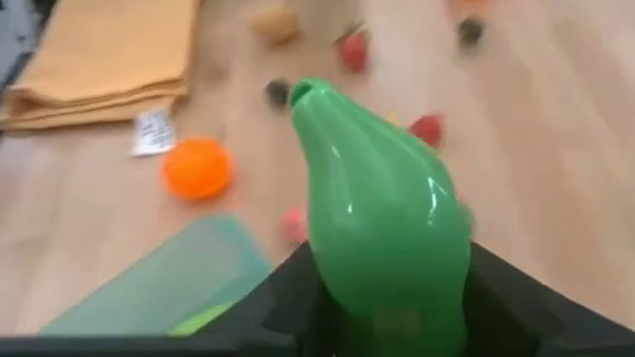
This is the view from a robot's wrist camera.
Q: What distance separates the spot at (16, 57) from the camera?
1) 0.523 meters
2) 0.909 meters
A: 1
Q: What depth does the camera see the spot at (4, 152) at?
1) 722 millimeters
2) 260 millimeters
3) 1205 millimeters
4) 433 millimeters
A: 4
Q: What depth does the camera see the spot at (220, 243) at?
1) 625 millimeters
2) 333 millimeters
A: 2
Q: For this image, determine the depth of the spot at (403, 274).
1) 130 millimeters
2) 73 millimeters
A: 2
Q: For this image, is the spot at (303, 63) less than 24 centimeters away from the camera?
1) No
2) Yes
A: 1
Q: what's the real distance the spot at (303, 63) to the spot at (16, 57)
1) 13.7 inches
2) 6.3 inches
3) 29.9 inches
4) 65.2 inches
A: 1
